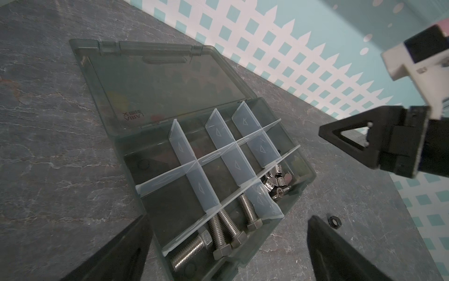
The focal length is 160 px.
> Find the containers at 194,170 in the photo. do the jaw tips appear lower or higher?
lower
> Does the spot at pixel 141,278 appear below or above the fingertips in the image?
below
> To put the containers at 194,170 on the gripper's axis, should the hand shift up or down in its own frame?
down
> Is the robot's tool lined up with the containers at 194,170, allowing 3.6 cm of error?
nope
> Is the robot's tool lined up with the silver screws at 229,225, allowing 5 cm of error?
nope
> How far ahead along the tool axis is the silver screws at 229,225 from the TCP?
8.5 cm
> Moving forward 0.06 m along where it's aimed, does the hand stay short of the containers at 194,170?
yep
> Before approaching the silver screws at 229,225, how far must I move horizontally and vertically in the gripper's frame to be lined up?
right by 0.5 cm; down by 12.0 cm
